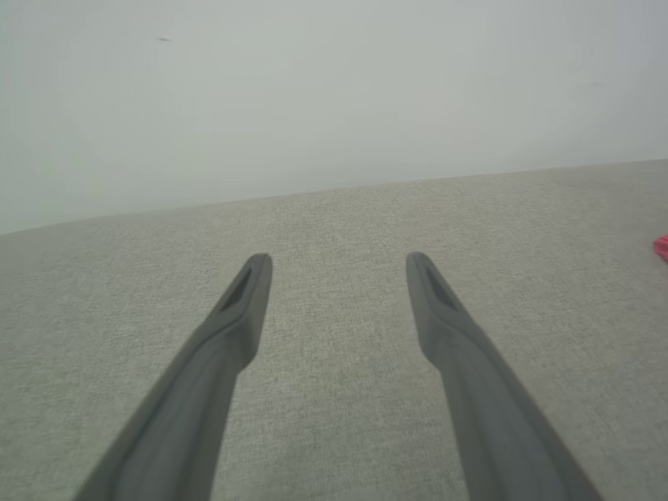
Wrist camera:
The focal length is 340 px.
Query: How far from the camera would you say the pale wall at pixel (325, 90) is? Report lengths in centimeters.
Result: ~48 cm.
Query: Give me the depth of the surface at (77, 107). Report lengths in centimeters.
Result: ~46 cm.
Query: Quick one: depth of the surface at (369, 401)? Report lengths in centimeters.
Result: ~17 cm.
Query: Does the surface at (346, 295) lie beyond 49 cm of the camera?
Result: No.
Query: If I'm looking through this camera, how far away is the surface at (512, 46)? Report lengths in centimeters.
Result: ~47 cm.
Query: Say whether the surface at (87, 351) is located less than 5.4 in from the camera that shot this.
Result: No.
